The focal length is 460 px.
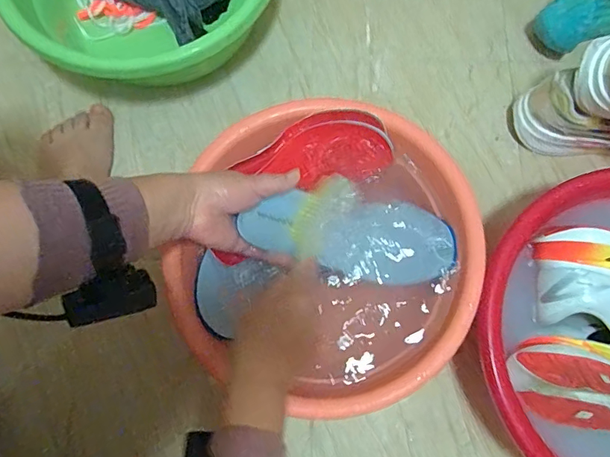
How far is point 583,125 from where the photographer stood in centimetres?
56.2

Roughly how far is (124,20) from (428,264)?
580 millimetres

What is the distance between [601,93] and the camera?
0.498 meters

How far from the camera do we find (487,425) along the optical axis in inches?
22.15

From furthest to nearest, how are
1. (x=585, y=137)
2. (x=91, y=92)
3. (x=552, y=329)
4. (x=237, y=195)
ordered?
(x=91, y=92)
(x=585, y=137)
(x=552, y=329)
(x=237, y=195)

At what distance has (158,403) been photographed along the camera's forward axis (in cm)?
60.9

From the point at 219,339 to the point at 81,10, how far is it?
541 mm

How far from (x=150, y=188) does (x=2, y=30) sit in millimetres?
508

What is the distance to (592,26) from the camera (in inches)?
24.41

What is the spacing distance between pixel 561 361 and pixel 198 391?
0.433 m

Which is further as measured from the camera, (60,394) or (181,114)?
(181,114)

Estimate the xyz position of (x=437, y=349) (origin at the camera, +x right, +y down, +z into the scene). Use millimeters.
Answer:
(138, 126, 476)

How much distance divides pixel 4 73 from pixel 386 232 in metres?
0.608

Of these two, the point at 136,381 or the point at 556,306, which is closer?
the point at 556,306

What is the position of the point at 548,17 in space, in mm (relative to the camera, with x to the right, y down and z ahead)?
(338, -294, 614)

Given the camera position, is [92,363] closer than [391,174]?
No

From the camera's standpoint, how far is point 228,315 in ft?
1.706

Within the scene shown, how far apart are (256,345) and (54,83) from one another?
492 mm

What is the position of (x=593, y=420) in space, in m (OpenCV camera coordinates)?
(0.297, 0.198, 0.462)

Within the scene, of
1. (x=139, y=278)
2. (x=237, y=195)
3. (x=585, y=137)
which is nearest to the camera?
(x=139, y=278)

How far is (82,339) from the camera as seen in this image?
1.997ft

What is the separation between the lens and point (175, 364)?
62.3 centimetres

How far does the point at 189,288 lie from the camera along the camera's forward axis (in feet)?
1.700
